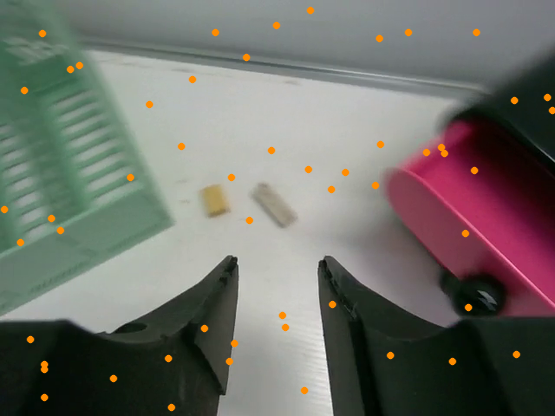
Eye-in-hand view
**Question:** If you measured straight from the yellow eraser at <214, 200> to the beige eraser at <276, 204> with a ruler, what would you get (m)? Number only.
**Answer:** 0.069

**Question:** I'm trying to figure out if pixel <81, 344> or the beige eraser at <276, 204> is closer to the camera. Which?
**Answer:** pixel <81, 344>

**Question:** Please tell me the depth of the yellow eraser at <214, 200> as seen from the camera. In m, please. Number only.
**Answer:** 0.379

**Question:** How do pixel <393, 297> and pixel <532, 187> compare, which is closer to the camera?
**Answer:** pixel <532, 187>

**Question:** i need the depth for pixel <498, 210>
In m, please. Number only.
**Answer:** 0.248

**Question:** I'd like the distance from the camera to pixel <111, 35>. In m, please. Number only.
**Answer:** 0.520

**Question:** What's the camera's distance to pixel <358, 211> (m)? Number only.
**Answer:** 0.374

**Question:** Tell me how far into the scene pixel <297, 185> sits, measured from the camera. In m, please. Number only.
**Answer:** 0.389

